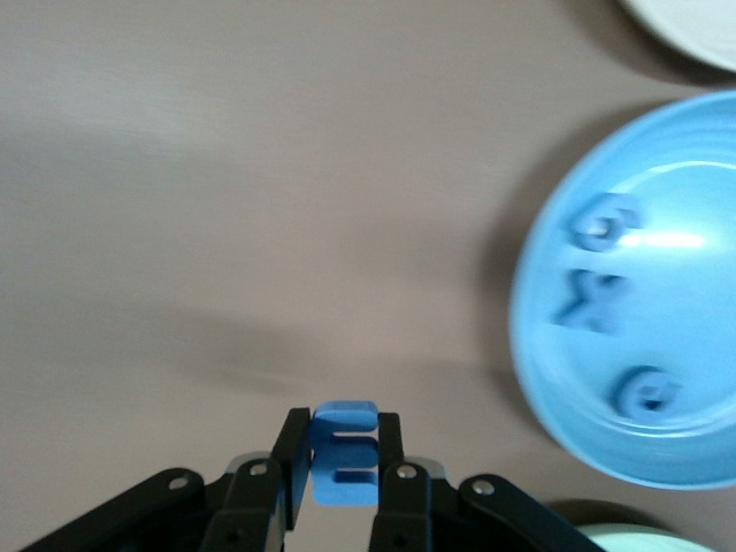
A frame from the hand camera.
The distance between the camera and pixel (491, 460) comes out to 25.7 centimetres.
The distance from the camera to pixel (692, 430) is 24.6 centimetres.
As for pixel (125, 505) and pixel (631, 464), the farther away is pixel (631, 464).
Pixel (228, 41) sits 20.9 centimetres from the camera.
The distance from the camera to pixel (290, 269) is 23.1 centimetres.
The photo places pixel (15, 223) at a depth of 22.3 centimetres.
